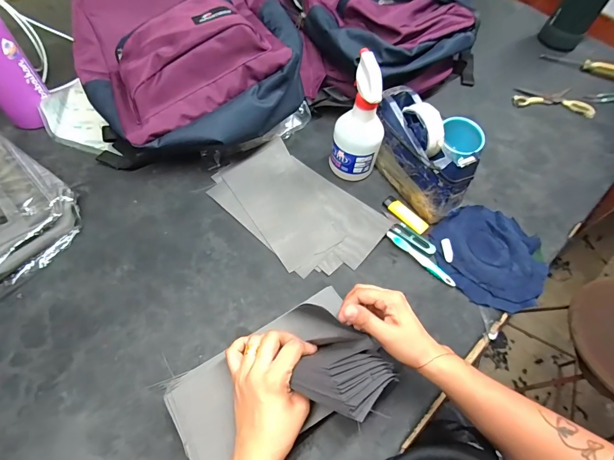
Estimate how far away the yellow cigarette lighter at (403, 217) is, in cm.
54.9
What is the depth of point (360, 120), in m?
0.488
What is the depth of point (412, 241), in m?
0.528
